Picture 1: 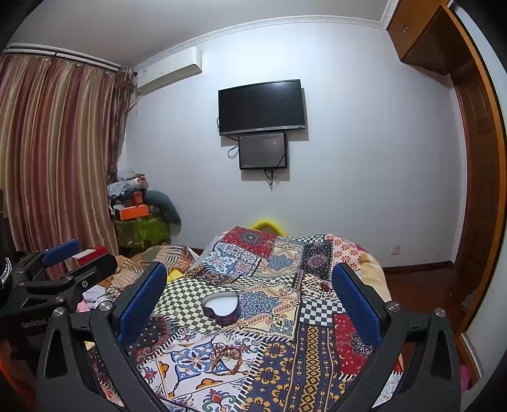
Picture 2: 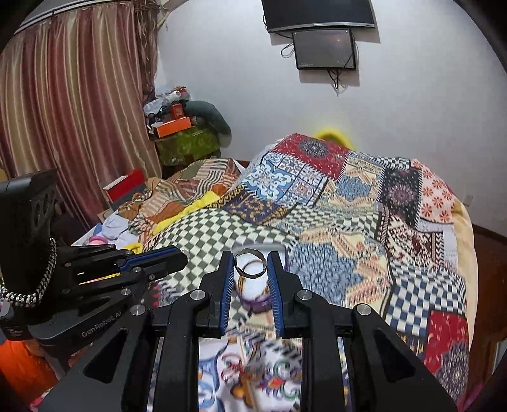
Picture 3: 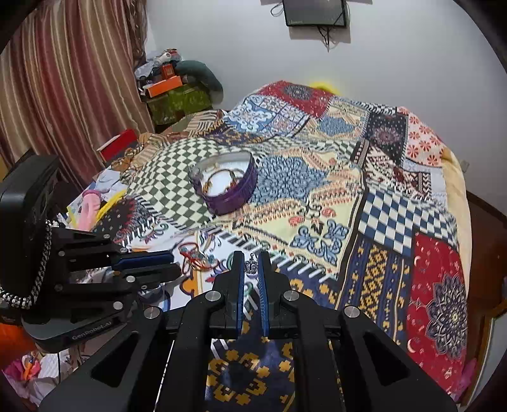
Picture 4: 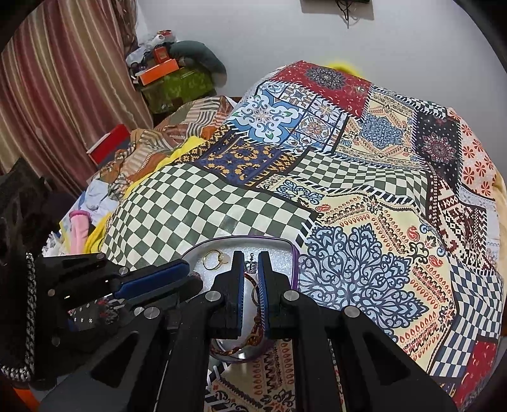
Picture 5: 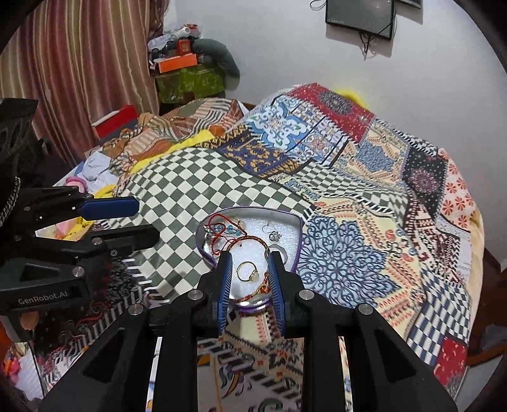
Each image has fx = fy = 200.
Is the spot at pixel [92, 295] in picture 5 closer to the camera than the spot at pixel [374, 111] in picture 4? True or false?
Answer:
true
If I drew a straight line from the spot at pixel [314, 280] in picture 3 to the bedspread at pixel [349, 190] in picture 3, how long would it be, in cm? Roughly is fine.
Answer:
13 centimetres
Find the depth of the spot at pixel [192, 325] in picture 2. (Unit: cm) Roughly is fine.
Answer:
6 centimetres
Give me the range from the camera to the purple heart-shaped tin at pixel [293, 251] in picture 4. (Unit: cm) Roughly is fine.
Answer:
13 centimetres
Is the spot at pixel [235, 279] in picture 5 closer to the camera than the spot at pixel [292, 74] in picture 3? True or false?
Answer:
true
